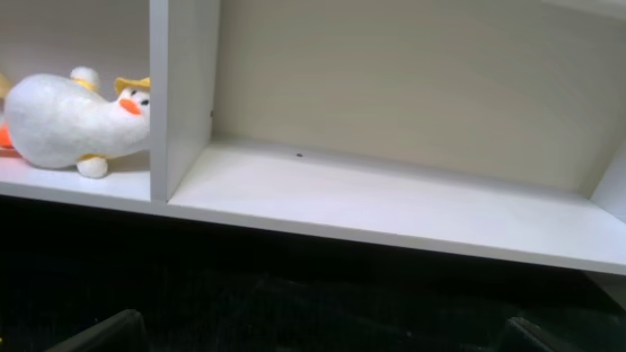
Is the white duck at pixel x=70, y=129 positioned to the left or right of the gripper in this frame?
left
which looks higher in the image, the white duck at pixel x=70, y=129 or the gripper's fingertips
the white duck at pixel x=70, y=129
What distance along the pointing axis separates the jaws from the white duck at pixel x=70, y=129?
18 centimeters
